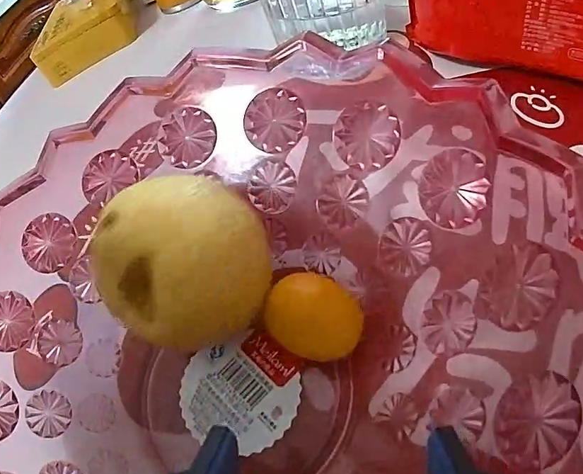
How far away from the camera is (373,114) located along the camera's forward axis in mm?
167

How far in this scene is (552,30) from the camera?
0.194 metres

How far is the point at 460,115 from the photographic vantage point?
5.60 inches

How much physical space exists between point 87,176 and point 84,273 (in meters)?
0.047

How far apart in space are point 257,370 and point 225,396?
17mm

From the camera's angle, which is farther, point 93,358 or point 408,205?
point 93,358

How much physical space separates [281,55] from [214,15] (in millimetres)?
238

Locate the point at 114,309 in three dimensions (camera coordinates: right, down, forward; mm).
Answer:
(-69, 25, 156)

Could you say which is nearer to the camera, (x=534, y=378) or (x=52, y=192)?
(x=534, y=378)

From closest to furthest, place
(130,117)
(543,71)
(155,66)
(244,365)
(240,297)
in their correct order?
(240,297) → (244,365) → (130,117) → (543,71) → (155,66)

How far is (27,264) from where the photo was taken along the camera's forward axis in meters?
0.184

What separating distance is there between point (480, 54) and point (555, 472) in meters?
0.235

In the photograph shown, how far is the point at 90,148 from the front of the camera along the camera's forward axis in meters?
0.195

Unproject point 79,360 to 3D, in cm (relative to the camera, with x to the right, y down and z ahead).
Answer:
(-10.2, 5.4, 18.1)

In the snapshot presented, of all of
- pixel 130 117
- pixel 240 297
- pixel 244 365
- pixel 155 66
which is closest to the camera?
pixel 240 297

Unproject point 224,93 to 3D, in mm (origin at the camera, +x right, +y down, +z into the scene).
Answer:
(-31, -67, 191)

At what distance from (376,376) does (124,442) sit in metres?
0.115

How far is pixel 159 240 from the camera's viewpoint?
14.2 centimetres

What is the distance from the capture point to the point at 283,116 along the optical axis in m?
0.187

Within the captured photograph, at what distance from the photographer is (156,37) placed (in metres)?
0.377

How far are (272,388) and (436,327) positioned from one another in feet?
0.226

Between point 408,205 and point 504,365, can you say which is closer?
point 504,365

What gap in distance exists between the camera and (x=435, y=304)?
154 mm
